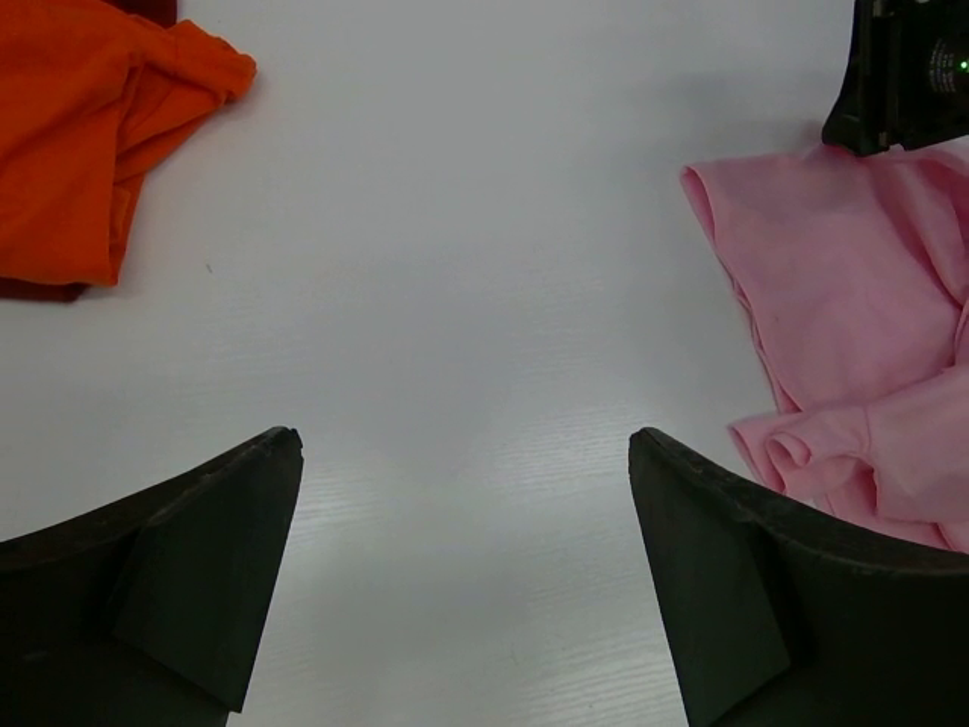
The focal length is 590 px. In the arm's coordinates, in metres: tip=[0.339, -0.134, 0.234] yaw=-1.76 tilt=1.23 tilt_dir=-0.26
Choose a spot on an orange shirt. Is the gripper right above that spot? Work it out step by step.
Orange shirt: at (76, 121)
Spot straight below the gripper: (408, 519)
Error right in the picture ≈ -0.199 m
Error up in the picture ≈ 0.208 m
Picture right, in the arm's axes = (cos(yaw), sin(yaw)) = (cos(-1.76), sin(-1.76)) = (-0.188, -0.982)
Picture up, in the arm's axes = (-sin(yaw), cos(yaw)) = (0.982, -0.188)
Move = error right * picture right + error up * picture up = -0.199 * (-0.188, -0.982) + 0.208 * (0.982, -0.188) = (0.242, 0.156) m
Target = tip + move = (0.339, -0.134) + (0.242, 0.156) = (0.581, 0.022) m
Distance to move = sqrt(0.242^2 + 0.156^2) = 0.288 m
Lined up (within 0.02 m)? 0.288 >= 0.02, so no
